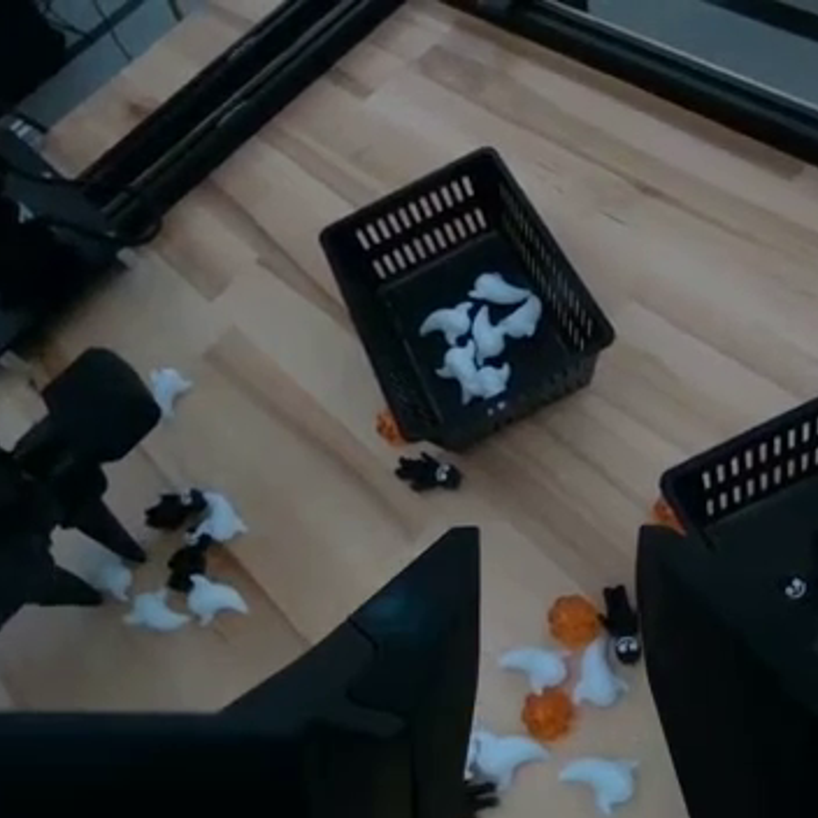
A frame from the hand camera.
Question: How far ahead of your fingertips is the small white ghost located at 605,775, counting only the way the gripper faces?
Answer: 15.1 centimeters

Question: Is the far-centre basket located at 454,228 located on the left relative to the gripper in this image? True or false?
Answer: True

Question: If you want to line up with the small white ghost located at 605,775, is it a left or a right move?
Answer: Right

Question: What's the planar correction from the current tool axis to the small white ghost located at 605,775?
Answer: Right: 4.0 centimeters / down: 19.6 centimeters

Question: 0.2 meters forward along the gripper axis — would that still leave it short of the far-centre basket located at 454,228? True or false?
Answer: True

